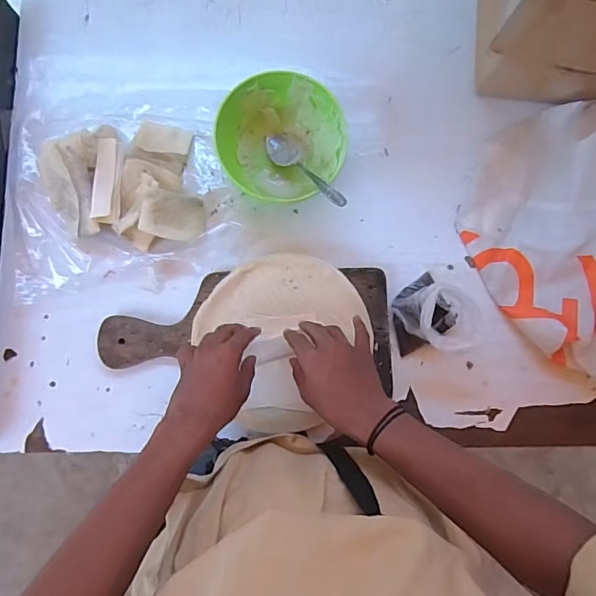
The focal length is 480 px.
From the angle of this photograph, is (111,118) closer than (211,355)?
No

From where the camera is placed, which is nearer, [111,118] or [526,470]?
[111,118]

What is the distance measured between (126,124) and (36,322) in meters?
0.27

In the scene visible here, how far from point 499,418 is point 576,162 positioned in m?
0.32

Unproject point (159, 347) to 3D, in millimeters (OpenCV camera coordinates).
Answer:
(-165, 59, 574)

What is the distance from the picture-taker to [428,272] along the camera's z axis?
60.8 centimetres

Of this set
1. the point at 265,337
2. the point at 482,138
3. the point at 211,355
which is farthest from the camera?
the point at 482,138

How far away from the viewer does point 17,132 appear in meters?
0.60

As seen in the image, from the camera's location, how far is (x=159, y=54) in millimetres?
620

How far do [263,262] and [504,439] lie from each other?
1.206 ft

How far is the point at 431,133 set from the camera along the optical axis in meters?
0.63

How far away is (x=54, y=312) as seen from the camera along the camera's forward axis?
0.58m

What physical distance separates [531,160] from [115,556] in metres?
0.62

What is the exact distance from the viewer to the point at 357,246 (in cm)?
61.1

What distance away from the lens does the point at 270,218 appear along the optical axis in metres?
0.60

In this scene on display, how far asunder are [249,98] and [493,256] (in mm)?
354

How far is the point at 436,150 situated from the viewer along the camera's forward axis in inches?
24.67

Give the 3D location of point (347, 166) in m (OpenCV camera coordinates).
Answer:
(0.063, -0.169, 0.617)

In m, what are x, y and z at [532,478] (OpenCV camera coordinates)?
(0.648, 0.499, 1.329)

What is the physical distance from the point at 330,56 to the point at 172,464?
541 mm

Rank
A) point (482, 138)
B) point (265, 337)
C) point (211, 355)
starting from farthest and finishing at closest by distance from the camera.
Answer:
point (482, 138), point (265, 337), point (211, 355)

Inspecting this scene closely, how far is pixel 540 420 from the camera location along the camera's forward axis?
597 mm

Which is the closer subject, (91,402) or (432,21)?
(91,402)
